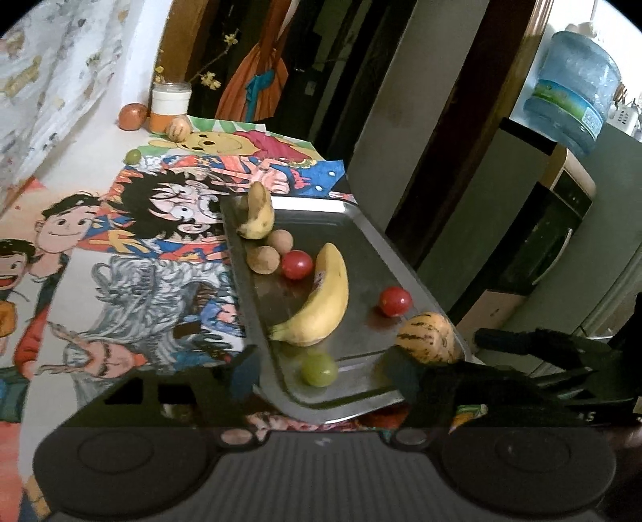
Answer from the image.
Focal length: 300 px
At which pixel can you see an orange fruit, and how far away, in mm? If something is missing from the image, reply "N/A".
(131,117), 441 millimeters
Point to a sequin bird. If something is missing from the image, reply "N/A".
N/A
From this vantage point, how far off is the metal tray near (361,237) (mm)? Leave out the unit. If something is missing from the image, reply "N/A".
390
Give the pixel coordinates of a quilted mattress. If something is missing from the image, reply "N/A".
N/A
The loose grape near (133,155) — depth (mm)? Leave out the unit. If something is missing from the image, reply "N/A".
352
